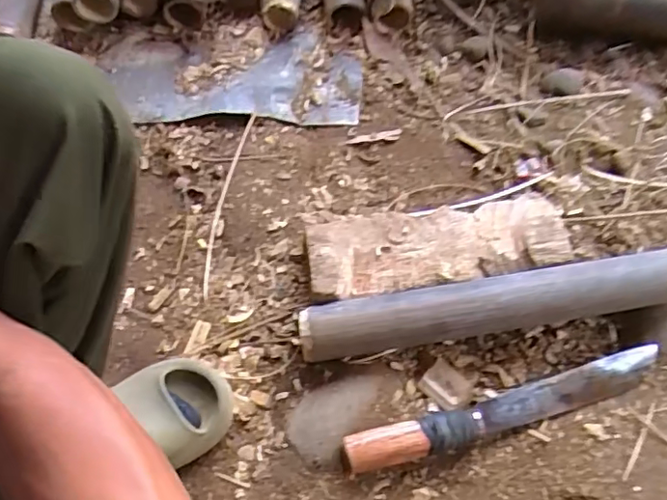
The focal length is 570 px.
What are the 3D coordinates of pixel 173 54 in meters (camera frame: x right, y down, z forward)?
(-0.238, -0.290, 0.842)

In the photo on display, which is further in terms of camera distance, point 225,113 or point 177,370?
point 225,113

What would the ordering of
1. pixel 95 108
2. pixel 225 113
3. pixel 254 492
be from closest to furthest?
pixel 95 108
pixel 254 492
pixel 225 113

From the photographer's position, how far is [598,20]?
31.19 inches

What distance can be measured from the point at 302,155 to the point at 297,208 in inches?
3.06

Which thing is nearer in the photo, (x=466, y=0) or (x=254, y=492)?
(x=254, y=492)

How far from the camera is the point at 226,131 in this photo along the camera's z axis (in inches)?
30.41

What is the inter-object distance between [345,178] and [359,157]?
0.035 metres

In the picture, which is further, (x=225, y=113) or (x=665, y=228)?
(x=225, y=113)

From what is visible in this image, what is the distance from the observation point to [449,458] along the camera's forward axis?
0.592m

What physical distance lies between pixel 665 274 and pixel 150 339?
0.560 m

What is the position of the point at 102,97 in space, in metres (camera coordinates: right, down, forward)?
(-0.136, -0.089, 0.331)

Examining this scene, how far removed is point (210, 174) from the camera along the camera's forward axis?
2.443 ft

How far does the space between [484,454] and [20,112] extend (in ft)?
1.703

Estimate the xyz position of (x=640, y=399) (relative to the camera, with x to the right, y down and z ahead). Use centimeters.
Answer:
(32.2, 15.7, 61.2)

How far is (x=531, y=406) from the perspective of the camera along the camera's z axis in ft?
1.962

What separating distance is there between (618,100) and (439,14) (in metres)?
0.282

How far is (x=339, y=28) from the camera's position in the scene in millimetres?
848

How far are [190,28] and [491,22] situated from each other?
447 mm

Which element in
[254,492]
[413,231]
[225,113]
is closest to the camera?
[254,492]

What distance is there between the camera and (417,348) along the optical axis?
636mm

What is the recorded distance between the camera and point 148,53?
33.13 inches

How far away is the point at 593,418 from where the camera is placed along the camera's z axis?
0.601m
